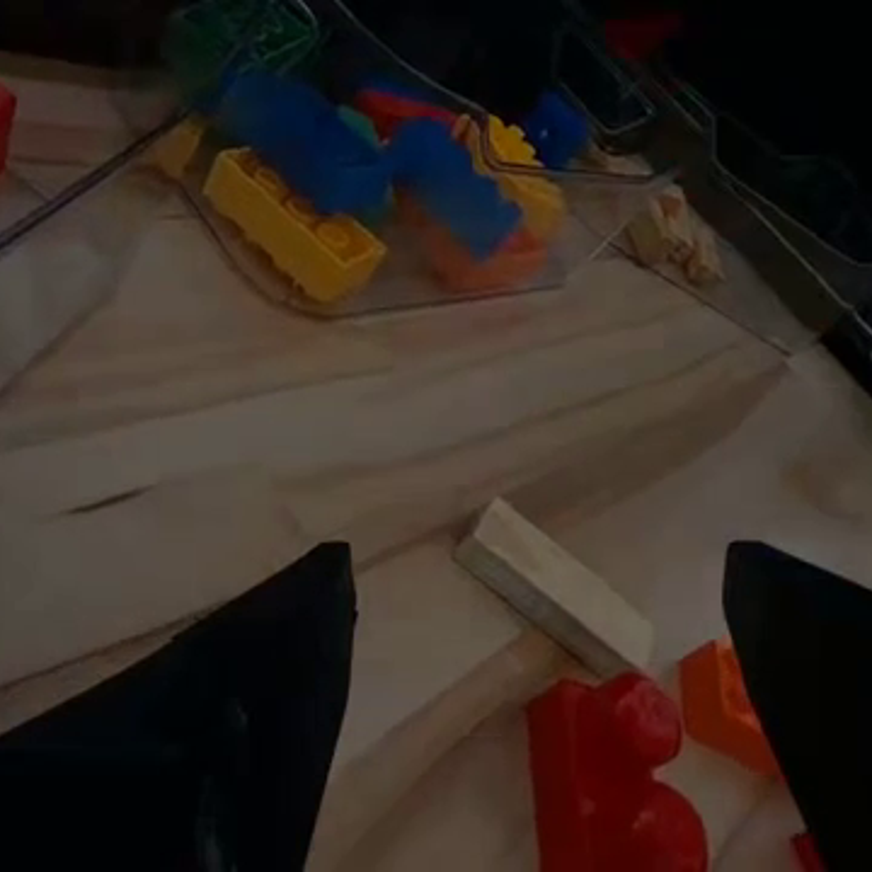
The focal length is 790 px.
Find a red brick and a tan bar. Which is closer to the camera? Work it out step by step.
Red brick: at (616, 764), depth ≈ 22.6 cm
Tan bar: at (553, 584), depth ≈ 27.9 cm
Compare the depths: 22.6 < 27.9
Closer to the camera: red brick
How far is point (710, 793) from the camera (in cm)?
27.9
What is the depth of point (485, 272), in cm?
39.3
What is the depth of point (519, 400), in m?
0.369
